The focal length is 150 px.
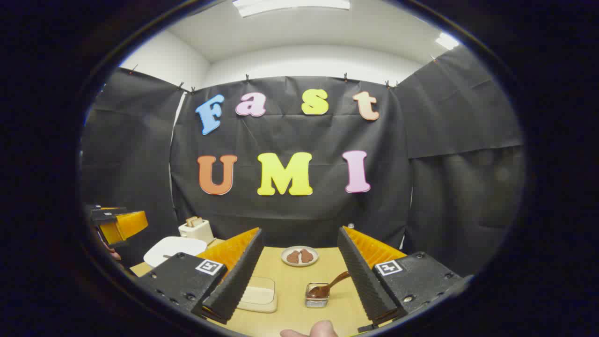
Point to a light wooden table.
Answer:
(299, 285)

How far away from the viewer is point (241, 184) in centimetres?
93.8

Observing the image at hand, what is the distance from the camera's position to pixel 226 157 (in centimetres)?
93.8

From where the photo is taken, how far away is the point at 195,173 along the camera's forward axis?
2.919 feet

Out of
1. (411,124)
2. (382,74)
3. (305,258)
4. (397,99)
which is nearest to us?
(305,258)

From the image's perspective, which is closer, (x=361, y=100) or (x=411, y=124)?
(x=411, y=124)

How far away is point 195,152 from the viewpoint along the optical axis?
0.894 m

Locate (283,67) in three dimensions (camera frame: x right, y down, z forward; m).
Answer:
(-0.176, -1.222, 1.187)

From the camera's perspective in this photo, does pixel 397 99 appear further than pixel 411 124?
Yes

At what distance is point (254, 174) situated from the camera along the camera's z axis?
0.948m

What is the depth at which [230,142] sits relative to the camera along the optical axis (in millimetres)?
954

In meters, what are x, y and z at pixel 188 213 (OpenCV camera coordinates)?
(-0.856, 0.365, 0.869)

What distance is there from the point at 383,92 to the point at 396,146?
1.960 feet

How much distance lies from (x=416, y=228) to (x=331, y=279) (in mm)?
685

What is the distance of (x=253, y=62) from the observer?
1216 millimetres

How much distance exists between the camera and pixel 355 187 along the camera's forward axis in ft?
2.989

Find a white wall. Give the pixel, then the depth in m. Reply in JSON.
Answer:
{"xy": [309, 61], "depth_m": 1.208}

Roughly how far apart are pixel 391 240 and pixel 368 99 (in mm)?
1249

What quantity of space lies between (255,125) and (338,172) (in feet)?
2.190
